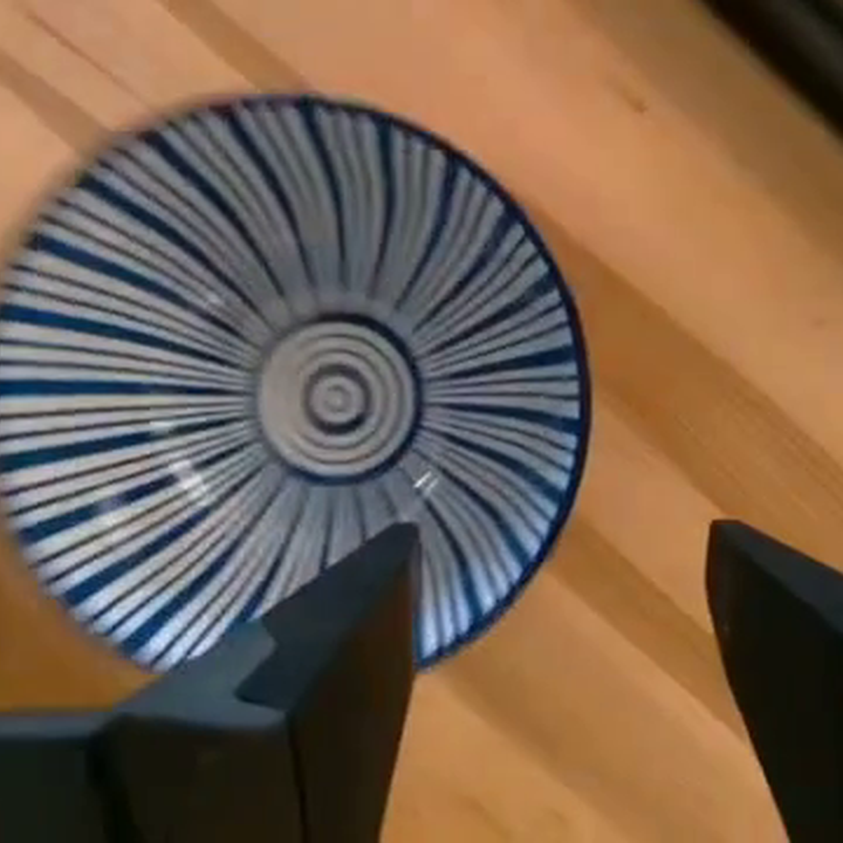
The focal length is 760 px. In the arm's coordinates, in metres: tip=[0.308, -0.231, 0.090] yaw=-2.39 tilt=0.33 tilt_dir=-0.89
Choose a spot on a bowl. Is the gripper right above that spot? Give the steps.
Bowl: pixel (289, 385)
Spot straight below the gripper: (541, 501)
Error right in the picture ~ -0.062 m
Error up in the picture ~ 0.026 m
Picture right, in the arm's axes = (cos(yaw), sin(yaw)) = (cos(-2.39), sin(-2.39)) = (-0.731, -0.683)
Picture up, in the arm's axes = (-sin(yaw), cos(yaw)) = (0.683, -0.731)
Move = error right * picture right + error up * picture up = -0.062 * (-0.731, -0.683) + 0.026 * (0.683, -0.731) = (0.063, 0.023) m
New position = tip + move = (0.308, -0.231) + (0.063, 0.023) = (0.371, -0.208) m
Length of the move = sqrt(0.063**2 + 0.023**2) = 0.067 m
Lined up (within 0.02 m)? 0.067 >= 0.02, so no
